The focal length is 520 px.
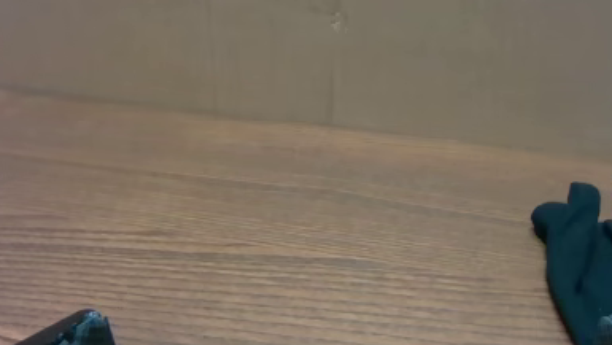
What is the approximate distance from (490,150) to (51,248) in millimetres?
457

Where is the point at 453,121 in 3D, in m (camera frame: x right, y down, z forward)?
(0.177, -0.061, 0.602)

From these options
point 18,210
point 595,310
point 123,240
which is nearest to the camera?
point 595,310

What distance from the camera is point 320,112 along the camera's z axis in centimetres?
63.5

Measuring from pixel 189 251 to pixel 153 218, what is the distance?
63 millimetres

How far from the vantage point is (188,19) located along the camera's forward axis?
61.7 cm

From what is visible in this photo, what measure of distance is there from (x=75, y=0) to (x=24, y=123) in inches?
6.23

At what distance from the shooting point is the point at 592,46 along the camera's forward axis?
20.67 inches

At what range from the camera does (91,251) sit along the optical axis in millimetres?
418

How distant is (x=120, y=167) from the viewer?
54.0 cm

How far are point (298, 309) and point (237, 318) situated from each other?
0.04 meters

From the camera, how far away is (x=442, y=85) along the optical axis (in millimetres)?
583

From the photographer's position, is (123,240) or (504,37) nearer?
(123,240)

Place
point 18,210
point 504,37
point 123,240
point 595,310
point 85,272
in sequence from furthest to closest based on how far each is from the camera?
point 504,37 → point 18,210 → point 123,240 → point 85,272 → point 595,310

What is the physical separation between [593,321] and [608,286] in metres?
0.05

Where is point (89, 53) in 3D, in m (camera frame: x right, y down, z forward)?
(-0.271, -0.151, 0.668)

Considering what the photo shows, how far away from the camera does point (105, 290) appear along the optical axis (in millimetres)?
379

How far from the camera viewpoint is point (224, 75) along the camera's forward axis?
2.100 ft

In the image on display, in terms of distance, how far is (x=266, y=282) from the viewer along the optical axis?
387 mm

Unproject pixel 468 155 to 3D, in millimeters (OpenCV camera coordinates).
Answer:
(187, -20, 579)

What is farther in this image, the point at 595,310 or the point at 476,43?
the point at 476,43

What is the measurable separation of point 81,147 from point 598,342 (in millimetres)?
572

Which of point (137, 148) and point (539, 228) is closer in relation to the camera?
point (539, 228)
